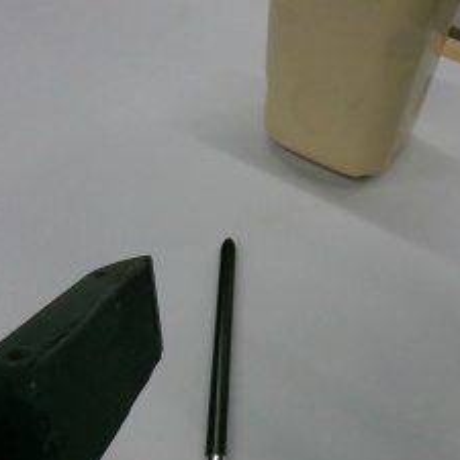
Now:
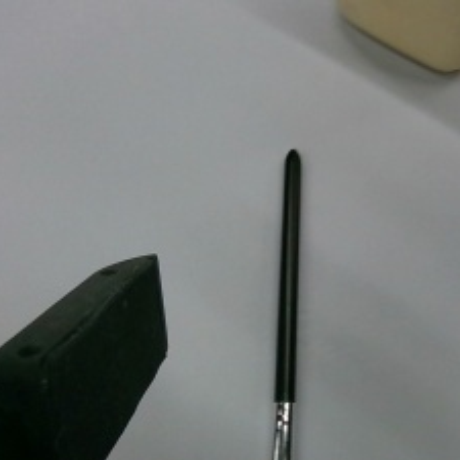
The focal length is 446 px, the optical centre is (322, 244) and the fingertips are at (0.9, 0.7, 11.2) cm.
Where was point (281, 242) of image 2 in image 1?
[215, 316]
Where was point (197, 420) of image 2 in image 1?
out of view
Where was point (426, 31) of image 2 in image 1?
[336, 145]
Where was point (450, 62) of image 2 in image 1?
[359, 168]
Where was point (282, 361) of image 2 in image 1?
[213, 416]
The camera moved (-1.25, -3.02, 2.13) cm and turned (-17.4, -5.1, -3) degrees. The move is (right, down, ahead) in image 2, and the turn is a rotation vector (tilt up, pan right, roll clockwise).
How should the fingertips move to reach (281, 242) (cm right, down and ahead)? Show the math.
Match in image 1: (215, 316)
Lens distortion: small
Corrected for the turn = (215, 316) rotated by (17.4, 5.1, 3) degrees = (257, 175)
Parallax in y = 175 - 242 = -67 px
Pixels from centre = 175 - 244 = -69 px
Depth = (focal length × move down - pixels from centre × move ahead) / parallax = (446 × (-3.02) - (-69) × 2.13) / (-67) = (-1346.92 - (-146.97)) / (-67) = -1199.95 / (-67) = 17.9 cm
Right of the camera = (x - centre x) × depth / focal length = (281 - 322) × 17.9 / 446 = -1.6 cm
Down from the camera = (y - centre y) × depth / focal length = (242 - 244) × 17.9 / 446 = -0.1 cm
Offset = (right, down, depth) - fingertips = (-1.6, -0.1, 17.9) - (0.9, 0.7, 11.2) = (-2.5, -0.8, 6.7) cm
Between the fingers? no
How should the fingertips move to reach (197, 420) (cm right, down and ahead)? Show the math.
Match in image 1: out of view, so can't triangulate
Estimated depth ≈ 14.7 cm
Right of the camera = (x - centre x) × depth / focal length = (197 - 322) × 14.7 / 446 = -4.1 cm
Down from the camera = (y - centre y) × depth / focal length = (420 - 244) × 14.7 / 446 = 5.8 cm
Offset = (right, down, depth) - fingertips = (-4.1, 5.8, 14.7) - (0.9, 0.7, 11.2) = (-5.0, 5.1, 3.5) cm
Between the fingers? no
